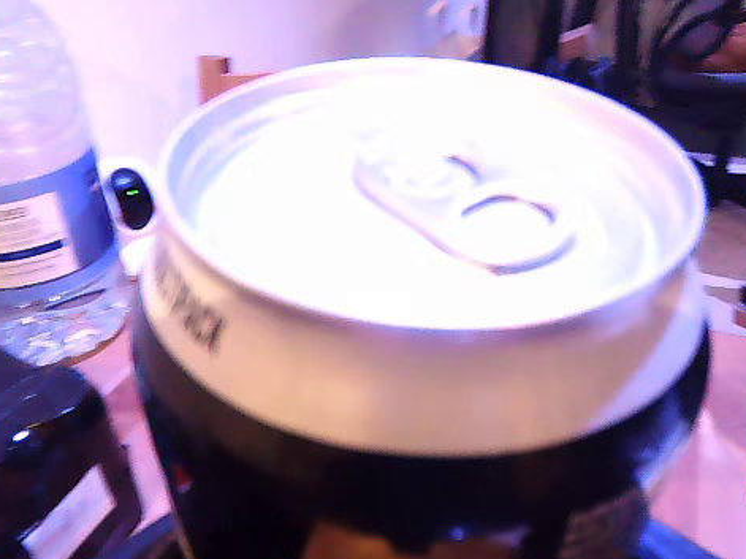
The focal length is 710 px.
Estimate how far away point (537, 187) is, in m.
0.070
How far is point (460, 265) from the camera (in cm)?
6.0
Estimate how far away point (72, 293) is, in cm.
60.8
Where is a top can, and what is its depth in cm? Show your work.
Position in the image: (414, 192)
Endpoints: (163, 193), (702, 193)
Apparent span = 702 - 163 = 539 px
Physical span ~ 5.0 cm
Depth = focal length * physical span / apparent span = 710 * 5.0 / 539 = 6.6 cm
